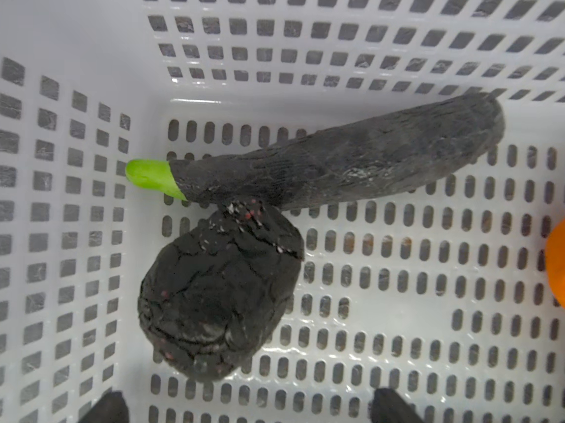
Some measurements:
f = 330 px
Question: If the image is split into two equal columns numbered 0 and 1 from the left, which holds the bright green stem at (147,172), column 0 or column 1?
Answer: column 0

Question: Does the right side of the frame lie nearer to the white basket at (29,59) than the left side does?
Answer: no

